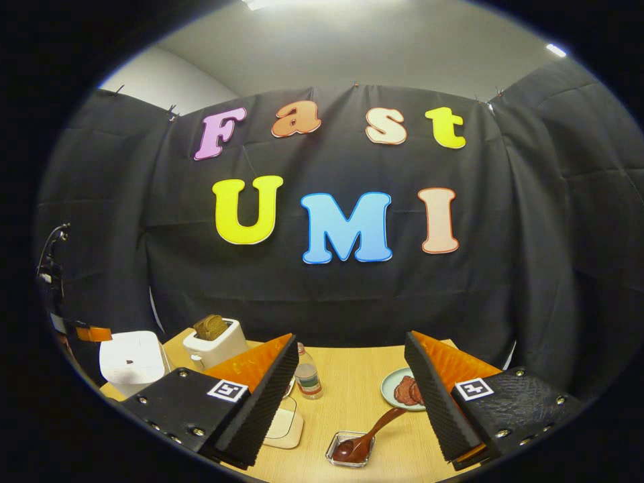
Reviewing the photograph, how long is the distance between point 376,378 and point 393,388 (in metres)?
0.08

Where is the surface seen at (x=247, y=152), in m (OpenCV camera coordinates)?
(-0.363, -0.468, 0.901)

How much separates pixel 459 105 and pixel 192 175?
4.864 ft

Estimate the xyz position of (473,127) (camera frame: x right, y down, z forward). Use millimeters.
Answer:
(782, -711, 795)

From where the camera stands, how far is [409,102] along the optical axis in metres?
0.86

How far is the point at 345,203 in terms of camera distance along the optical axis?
0.84 m

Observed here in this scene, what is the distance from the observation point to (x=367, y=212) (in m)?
0.83

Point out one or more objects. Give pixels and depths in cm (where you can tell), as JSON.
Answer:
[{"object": "small clear dish", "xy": [350, 448]}, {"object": "table", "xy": [350, 390], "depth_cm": 46.2}]

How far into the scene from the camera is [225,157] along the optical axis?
0.89 m

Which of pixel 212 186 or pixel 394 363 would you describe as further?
pixel 212 186

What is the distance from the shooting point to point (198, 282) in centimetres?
88.3

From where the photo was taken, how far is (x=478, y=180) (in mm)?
770

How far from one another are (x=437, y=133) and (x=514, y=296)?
3.157ft

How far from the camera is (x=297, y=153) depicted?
88.4 cm

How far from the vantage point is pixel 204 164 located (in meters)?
0.87

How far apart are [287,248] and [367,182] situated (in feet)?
1.45

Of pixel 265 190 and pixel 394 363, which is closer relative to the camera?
pixel 394 363
